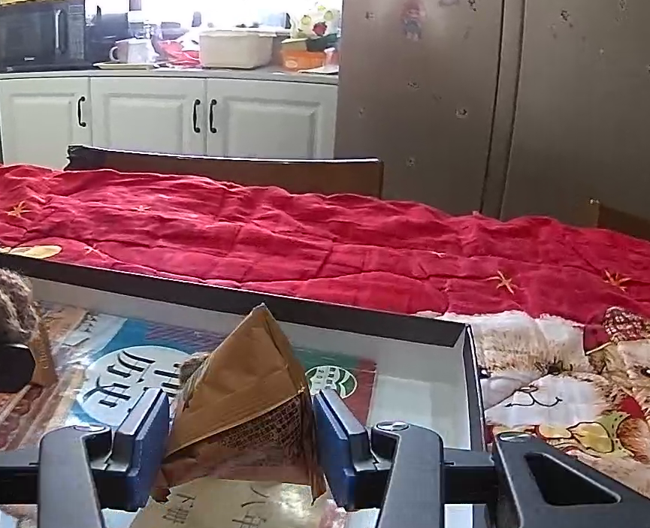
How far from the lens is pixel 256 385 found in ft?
0.415

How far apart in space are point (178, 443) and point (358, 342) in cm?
20.4

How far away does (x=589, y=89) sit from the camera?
1.243 meters

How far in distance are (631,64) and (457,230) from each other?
1.035m

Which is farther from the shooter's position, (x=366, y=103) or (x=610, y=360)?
(x=366, y=103)

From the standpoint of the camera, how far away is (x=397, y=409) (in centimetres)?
28.6

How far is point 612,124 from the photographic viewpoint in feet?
4.149

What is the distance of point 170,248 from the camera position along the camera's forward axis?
45.8 cm

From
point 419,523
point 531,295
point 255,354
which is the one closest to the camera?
point 419,523

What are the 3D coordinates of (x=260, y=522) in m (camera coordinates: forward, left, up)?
(0.210, 0.024, -0.105)

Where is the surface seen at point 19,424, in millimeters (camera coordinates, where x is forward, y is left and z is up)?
(241, 150, -81)

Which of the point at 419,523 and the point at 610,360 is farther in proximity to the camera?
the point at 610,360

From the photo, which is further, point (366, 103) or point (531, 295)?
point (366, 103)

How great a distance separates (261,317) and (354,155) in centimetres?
131.1

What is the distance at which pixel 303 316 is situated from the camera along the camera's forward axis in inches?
12.62

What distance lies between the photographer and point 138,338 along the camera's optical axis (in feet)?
1.048

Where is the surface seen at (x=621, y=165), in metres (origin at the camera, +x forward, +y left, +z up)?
(1.298, -0.781, 0.250)

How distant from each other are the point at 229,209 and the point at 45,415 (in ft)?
1.073

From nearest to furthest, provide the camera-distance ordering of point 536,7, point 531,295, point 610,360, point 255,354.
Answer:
point 255,354
point 610,360
point 531,295
point 536,7

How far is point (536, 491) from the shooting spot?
73 mm

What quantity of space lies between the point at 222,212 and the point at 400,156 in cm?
92.2

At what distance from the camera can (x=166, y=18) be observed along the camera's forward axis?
6.518 ft

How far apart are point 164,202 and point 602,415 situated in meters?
0.437
